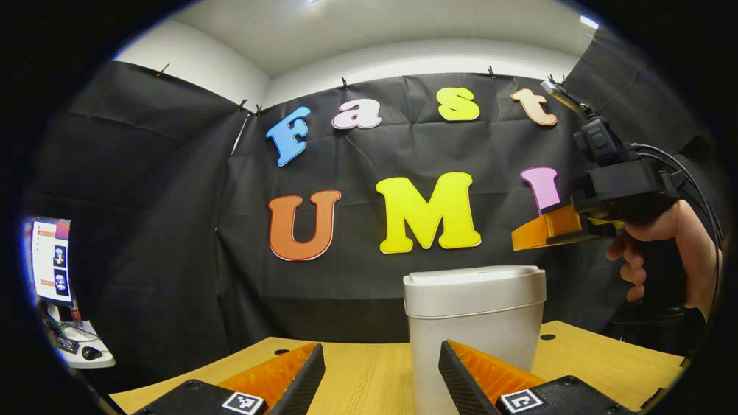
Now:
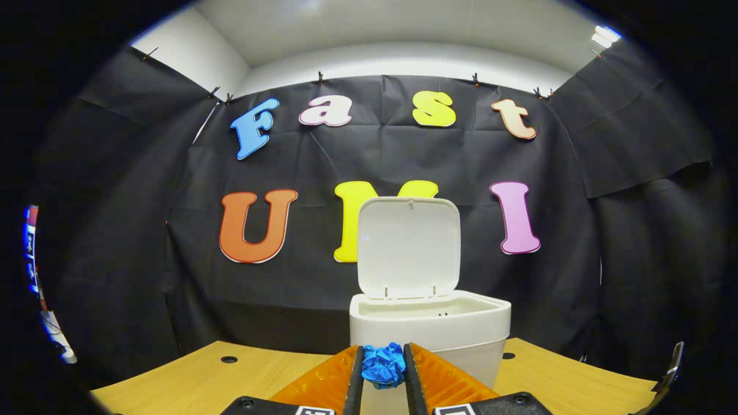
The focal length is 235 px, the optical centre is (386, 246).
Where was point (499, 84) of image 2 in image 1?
[515, 74]
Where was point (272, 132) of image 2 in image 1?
[308, 138]
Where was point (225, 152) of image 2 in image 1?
[265, 160]
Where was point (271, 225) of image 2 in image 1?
[318, 224]
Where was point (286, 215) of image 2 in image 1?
[332, 214]
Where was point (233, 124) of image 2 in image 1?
[269, 133]
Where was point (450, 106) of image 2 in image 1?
[472, 100]
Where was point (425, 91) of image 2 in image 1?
[446, 87]
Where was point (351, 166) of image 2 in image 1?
[388, 164]
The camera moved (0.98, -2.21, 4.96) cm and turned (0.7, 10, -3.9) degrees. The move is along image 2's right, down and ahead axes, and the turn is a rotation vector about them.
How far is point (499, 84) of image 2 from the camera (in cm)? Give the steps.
Same point in image 1: (515, 74)
Lens distortion: too large to triangulate
Depth by eye: about 80.2 cm
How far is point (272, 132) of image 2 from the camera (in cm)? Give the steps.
Same point in image 1: (308, 138)
Lens distortion: too large to triangulate
Depth by eye: about 72.6 cm
